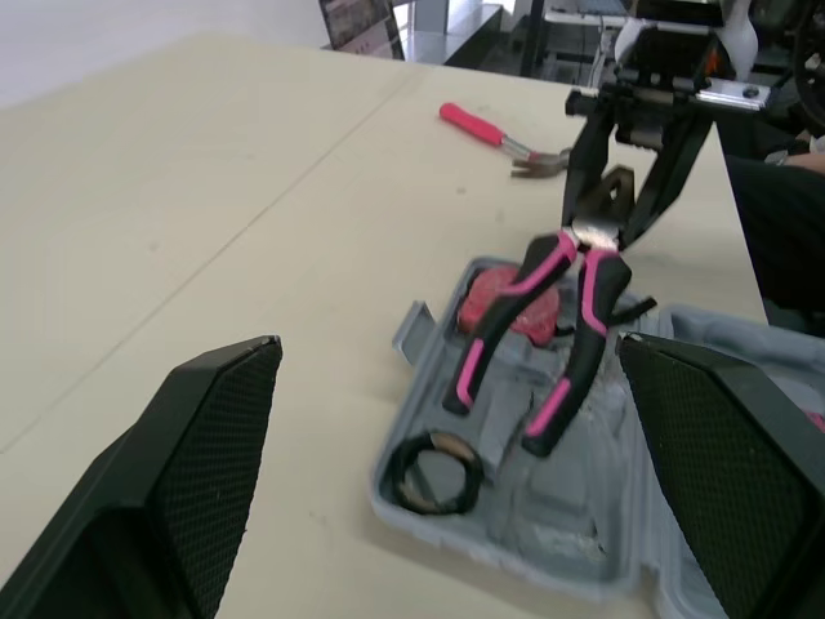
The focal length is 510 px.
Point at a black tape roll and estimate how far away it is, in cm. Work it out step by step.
Location: (445, 444)
Opposite edges: (389, 473), (482, 473)
Size in pixels = 482 - 389 = 93 px
Real size ≈ 4.5 cm
Distance = focal length * real size / size in pixels = 510 * 4.5 / 93 = 24.7 cm
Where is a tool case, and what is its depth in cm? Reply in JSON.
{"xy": [574, 521], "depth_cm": 23.6}
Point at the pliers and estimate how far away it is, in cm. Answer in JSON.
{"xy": [551, 254], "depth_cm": 26.8}
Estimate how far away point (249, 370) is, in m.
0.085
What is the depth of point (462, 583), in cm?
22.3
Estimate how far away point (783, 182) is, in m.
0.865
